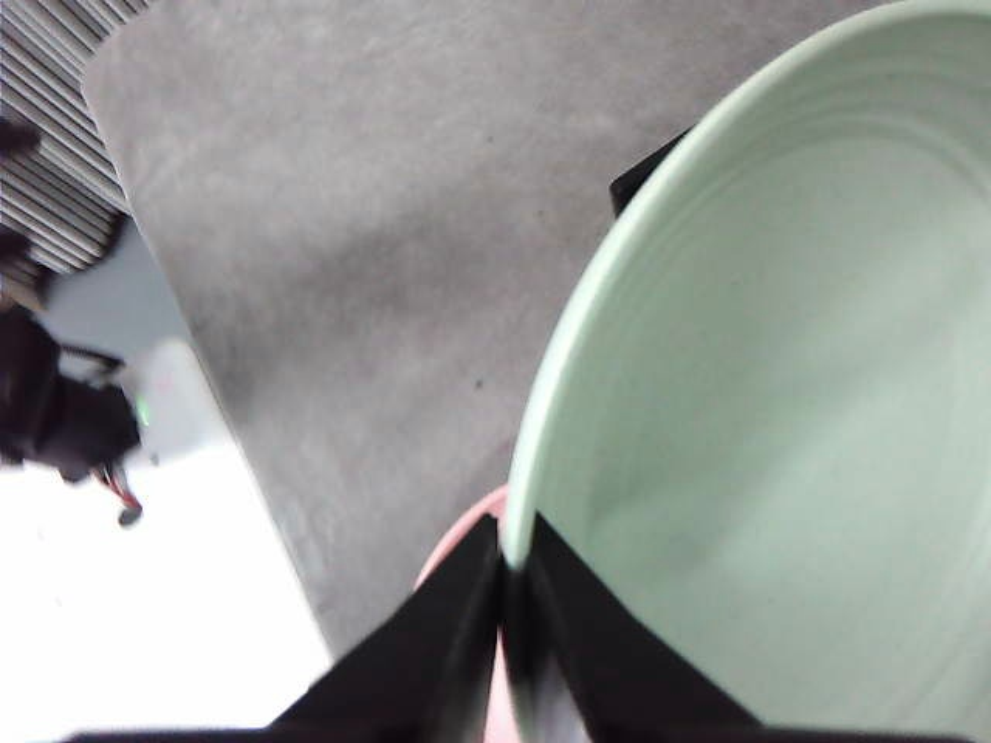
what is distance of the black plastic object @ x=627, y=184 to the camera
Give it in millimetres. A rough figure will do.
approximately 354 millimeters
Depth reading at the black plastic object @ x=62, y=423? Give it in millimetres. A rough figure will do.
approximately 433 millimeters
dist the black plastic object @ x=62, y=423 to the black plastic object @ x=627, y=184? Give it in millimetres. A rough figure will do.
approximately 367 millimeters
